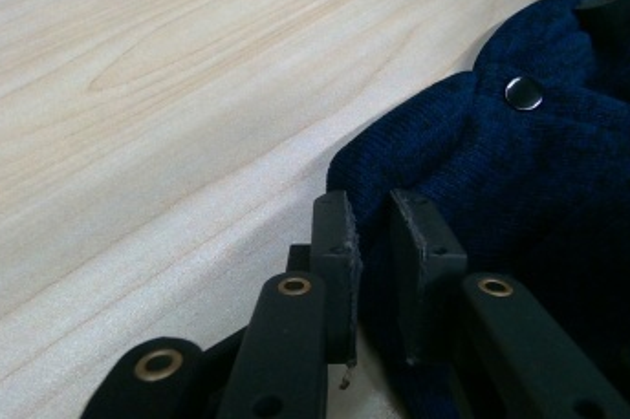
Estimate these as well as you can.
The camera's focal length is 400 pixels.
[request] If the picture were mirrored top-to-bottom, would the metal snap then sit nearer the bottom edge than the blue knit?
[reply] Yes
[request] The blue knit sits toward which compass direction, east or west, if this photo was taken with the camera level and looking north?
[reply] East
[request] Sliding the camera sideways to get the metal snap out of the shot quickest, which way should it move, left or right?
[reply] Left
